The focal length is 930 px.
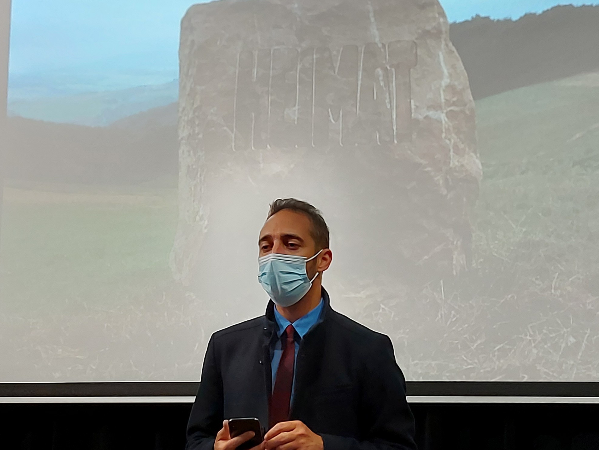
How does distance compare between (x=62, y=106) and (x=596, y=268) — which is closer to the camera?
(x=596, y=268)

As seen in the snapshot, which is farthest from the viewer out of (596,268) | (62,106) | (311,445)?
(62,106)

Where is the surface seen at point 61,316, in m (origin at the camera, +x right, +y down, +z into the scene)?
(-0.97, 0.38, 3.85)

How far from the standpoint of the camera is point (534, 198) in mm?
3442

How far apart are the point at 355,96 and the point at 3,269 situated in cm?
164

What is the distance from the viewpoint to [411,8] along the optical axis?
3.72 m

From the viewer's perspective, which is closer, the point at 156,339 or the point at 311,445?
the point at 311,445

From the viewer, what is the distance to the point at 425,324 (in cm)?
346

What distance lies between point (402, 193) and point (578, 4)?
0.99m

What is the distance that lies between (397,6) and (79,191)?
1.52 m

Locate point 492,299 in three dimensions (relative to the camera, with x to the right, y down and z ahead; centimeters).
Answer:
(72, 28, 342)

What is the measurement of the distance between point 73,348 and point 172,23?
4.64 feet

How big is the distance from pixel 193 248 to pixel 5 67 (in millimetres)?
1222

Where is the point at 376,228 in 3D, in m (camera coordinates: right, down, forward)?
(0.30, 0.01, 3.57)

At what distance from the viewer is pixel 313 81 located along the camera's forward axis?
3739mm

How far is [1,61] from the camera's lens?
4158 millimetres

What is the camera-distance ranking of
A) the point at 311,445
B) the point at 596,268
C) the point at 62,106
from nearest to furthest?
the point at 311,445 → the point at 596,268 → the point at 62,106

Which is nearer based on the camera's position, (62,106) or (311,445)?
(311,445)

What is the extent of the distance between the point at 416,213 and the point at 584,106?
747 millimetres

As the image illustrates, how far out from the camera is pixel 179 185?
3.83 m

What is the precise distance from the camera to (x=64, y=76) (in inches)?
160

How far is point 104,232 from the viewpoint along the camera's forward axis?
12.7ft

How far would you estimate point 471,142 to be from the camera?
11.7 feet
